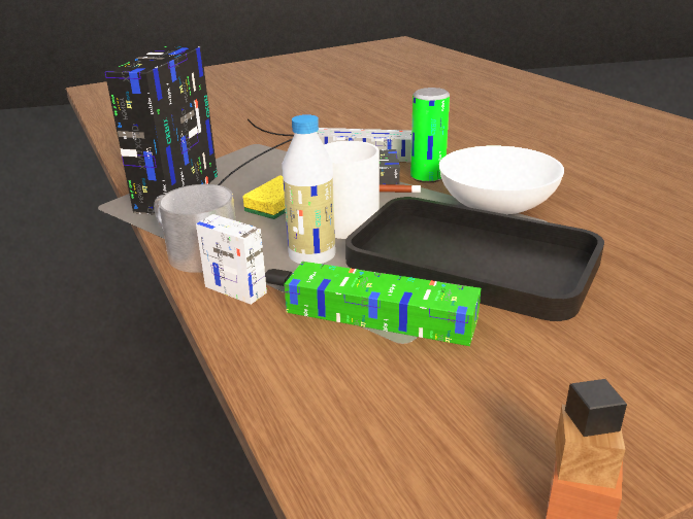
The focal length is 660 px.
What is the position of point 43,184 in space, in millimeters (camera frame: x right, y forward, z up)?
(-1250, 2630, 309)

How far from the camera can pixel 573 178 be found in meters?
1.011

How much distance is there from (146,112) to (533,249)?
0.526 meters

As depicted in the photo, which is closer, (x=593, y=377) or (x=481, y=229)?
(x=593, y=377)

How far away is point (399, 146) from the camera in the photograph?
1076mm

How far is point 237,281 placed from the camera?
72.2 centimetres

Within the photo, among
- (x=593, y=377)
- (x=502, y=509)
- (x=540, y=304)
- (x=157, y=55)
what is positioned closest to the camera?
(x=502, y=509)

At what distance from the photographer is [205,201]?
83.9cm

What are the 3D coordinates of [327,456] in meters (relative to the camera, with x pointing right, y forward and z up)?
(-0.016, 0.531, -0.160)

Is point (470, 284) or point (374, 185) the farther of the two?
point (374, 185)

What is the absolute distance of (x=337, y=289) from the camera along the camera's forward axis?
678mm

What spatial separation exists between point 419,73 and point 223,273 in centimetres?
102.7

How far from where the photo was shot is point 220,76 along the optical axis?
1.640 metres

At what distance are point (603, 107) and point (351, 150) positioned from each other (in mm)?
670

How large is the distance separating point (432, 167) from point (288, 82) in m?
0.689

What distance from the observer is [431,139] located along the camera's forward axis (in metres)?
0.973

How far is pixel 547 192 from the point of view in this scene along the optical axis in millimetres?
861
